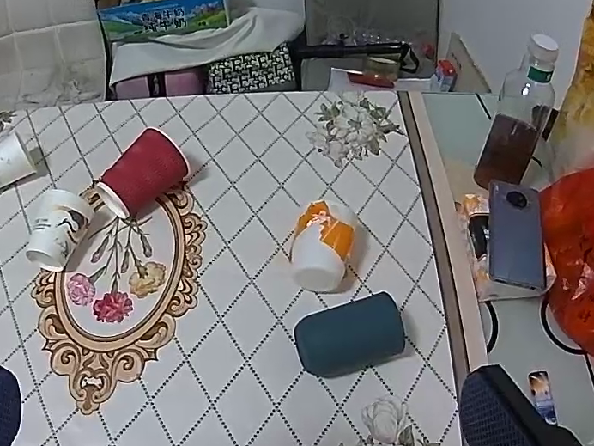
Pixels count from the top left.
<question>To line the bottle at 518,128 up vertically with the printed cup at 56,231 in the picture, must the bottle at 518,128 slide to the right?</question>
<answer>no</answer>
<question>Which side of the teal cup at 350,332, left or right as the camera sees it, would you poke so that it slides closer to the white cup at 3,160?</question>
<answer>right</answer>
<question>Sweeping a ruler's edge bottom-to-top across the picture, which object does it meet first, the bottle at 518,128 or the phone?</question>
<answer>the phone</answer>
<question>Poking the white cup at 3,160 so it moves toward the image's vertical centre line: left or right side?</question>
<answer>left</answer>
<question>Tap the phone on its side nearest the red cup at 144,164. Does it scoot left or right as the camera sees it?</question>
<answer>right</answer>
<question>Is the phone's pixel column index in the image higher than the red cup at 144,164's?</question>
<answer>yes</answer>
